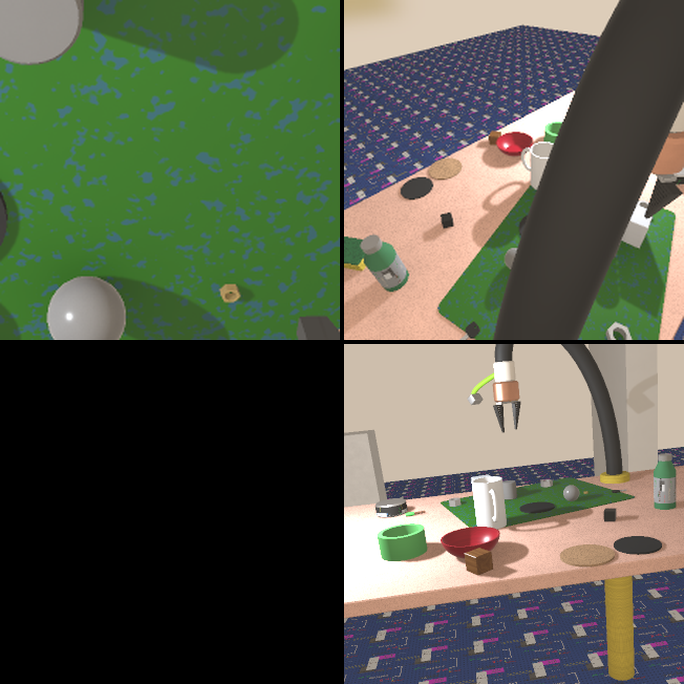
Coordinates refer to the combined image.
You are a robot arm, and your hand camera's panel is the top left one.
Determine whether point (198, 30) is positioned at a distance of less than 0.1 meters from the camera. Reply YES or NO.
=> NO
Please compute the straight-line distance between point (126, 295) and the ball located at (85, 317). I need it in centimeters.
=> About 4.8 centimeters.
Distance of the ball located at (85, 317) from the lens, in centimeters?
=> About 35.1 centimeters.
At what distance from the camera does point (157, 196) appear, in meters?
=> Its depth is about 0.352 meters.
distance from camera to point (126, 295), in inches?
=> That's 15.6 inches.
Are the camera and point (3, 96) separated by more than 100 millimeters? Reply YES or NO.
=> YES
